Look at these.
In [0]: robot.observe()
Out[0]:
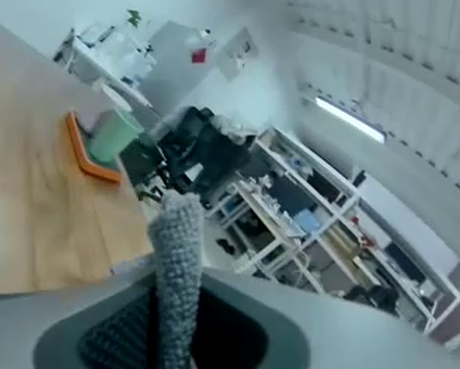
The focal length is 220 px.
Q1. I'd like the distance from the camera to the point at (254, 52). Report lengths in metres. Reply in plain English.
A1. 2.88 m.

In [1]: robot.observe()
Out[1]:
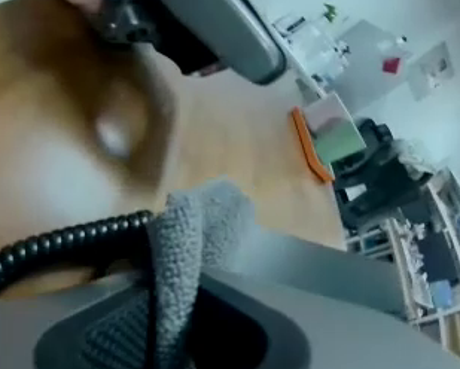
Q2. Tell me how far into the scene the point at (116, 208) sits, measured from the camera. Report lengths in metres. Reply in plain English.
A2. That's 0.12 m.

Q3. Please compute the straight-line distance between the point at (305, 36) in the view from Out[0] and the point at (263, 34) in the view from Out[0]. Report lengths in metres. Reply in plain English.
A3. Around 0.60 m, point to point.

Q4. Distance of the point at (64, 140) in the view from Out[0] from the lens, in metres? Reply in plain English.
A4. Looks like 0.33 m.

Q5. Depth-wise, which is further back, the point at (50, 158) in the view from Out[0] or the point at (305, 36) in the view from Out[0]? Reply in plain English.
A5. The point at (305, 36) in the view from Out[0] is the more distant one.

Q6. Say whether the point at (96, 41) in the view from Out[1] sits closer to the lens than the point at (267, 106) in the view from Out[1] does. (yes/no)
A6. yes

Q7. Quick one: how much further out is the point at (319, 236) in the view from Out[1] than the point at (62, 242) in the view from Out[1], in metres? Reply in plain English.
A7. 0.28 m, approximately.

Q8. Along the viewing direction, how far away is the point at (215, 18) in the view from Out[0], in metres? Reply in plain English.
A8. Somewhere near 2.29 m.

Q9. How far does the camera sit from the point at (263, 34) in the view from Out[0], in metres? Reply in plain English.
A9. Looks like 2.78 m.

